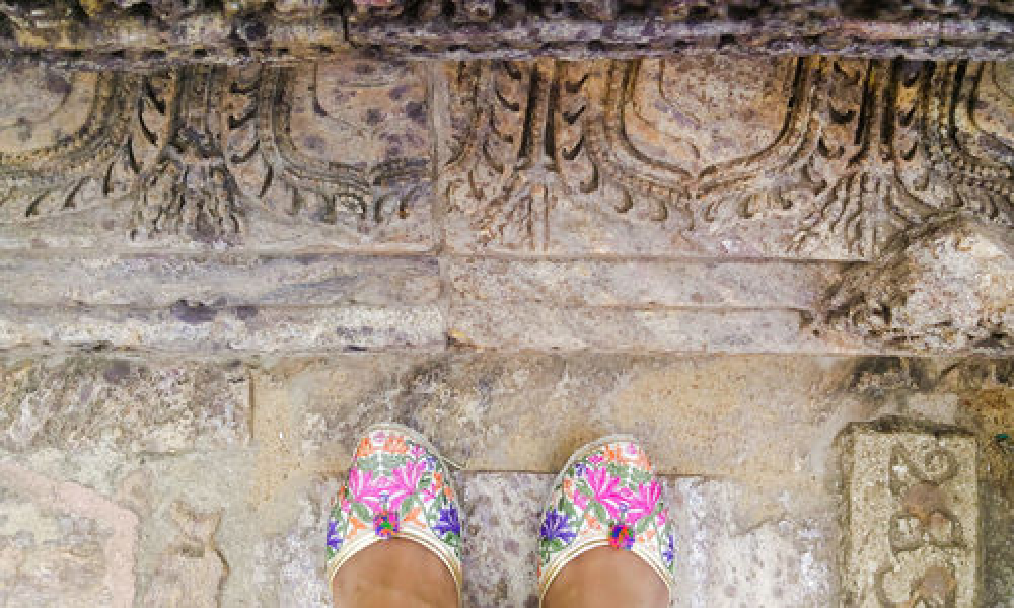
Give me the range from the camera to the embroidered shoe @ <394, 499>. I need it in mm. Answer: Estimated at 720mm.
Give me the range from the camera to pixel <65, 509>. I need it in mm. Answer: Estimated at 733mm.
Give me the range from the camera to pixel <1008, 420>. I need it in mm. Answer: Estimated at 725mm.
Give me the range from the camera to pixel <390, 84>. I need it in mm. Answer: Estimated at 640mm.
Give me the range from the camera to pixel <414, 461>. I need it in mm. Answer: Estimated at 719mm.
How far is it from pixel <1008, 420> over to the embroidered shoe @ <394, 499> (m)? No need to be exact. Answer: My estimate is 0.41m.
